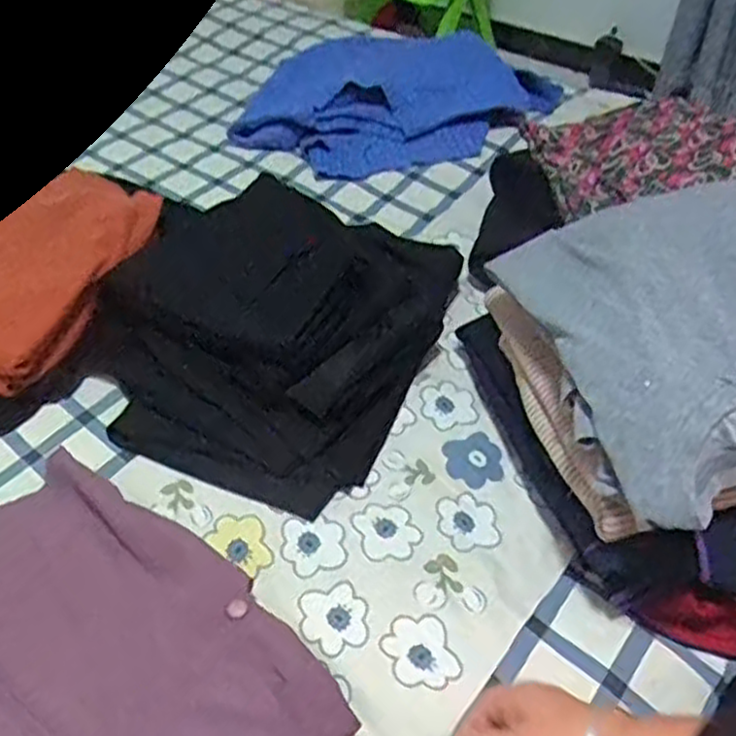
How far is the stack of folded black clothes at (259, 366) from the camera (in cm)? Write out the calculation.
Opposite edges: (110, 274), (406, 392)
Actual size ≈ 31.5 cm
Size in the image = sqrt((406 - 110)^2 + (392 - 274)^2) = 319 px
Focal length ≈ 770 px
Distance = focal length * actual size / size in the image = 770 * 31.5 / 319 = 76.0 cm
